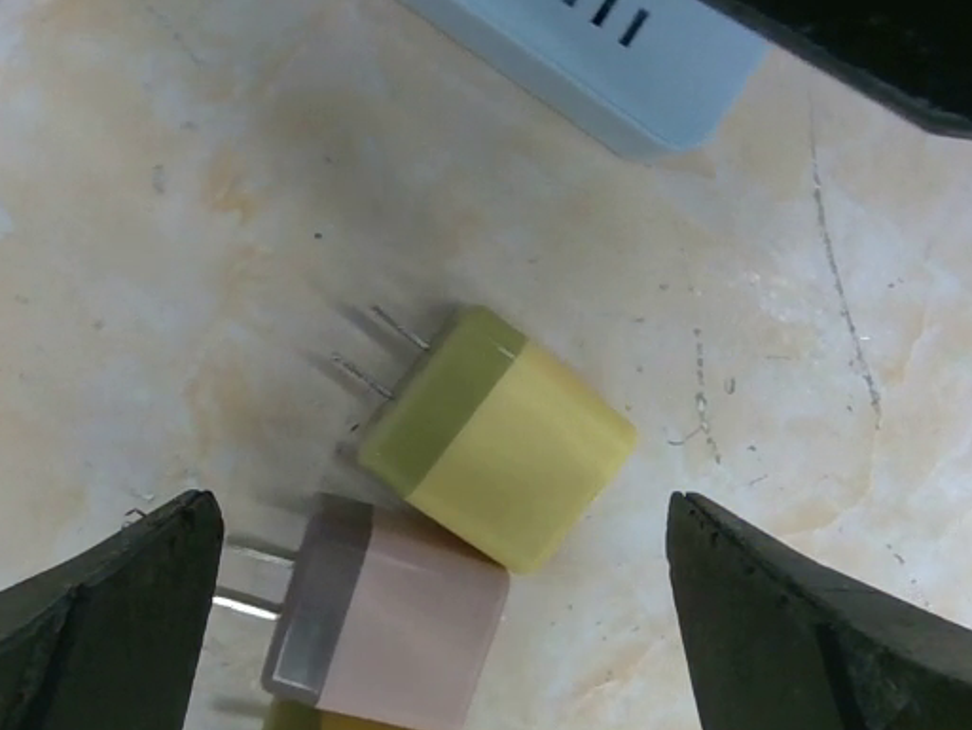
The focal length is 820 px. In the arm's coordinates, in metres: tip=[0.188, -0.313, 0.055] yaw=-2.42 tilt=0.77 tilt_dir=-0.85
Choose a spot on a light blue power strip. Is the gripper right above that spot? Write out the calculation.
Light blue power strip: at (614, 48)
Spot straight below the gripper: (441, 499)
Offset right in the image ≈ 0.032 m
Offset up in the image ≈ 0.086 m
Image right, in the arm's axes = (cos(yaw), sin(yaw)) = (cos(-2.42), sin(-2.42)) = (-0.751, -0.661)
Image up, in the arm's axes = (-sin(yaw), cos(yaw)) = (0.661, -0.751)
Move = offset right × image right + offset up × image up = 0.032 × (-0.751, -0.661) + 0.086 × (0.661, -0.751) = (0.033, -0.086) m
Target = tip + move = (0.188, -0.313) + (0.033, -0.086) = (0.221, -0.399) m
Distance to move = √(0.033² + (-0.086)²) = 0.092 m
Lined up (within 0.02 m)? 0.092 ≥ 0.02, so no
